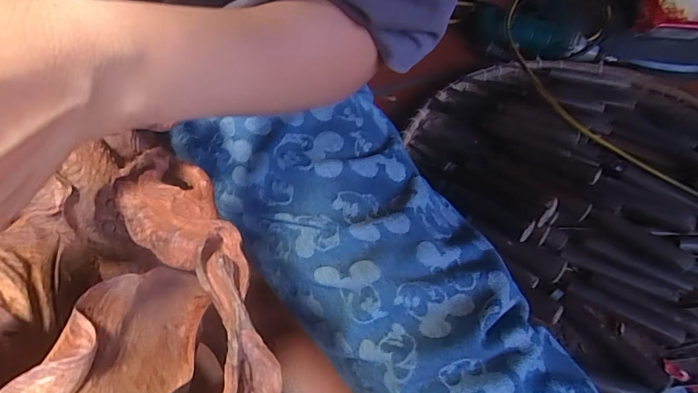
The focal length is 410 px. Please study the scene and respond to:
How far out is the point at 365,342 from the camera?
0.921 ft

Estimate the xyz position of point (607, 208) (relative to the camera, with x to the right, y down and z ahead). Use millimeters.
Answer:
(273, 13, 450)

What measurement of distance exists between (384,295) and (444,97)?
1.208ft

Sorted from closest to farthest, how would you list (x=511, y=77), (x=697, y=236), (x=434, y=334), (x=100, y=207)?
(x=100, y=207) → (x=434, y=334) → (x=697, y=236) → (x=511, y=77)

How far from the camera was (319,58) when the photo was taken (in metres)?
0.256

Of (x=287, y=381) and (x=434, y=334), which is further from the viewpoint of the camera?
(x=287, y=381)

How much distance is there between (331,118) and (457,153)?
0.783 ft

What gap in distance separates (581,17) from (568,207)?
1.136ft

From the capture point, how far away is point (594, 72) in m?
0.600

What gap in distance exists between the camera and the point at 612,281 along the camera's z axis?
424mm

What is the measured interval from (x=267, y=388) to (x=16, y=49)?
140 mm

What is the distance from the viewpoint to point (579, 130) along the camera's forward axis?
513 mm

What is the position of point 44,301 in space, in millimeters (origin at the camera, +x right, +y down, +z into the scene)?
(-159, 55, 207)

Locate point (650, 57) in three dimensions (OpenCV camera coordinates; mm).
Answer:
(433, -200, 619)

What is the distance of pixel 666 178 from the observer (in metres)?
0.492

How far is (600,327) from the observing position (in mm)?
406

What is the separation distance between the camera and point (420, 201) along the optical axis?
30.9 cm

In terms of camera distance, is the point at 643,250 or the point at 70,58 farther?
the point at 643,250

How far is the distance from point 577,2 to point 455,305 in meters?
0.595

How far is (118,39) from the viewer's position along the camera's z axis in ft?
0.506

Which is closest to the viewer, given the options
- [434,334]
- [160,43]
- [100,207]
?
[160,43]

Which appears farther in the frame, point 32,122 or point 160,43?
point 160,43

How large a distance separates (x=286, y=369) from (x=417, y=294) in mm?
179
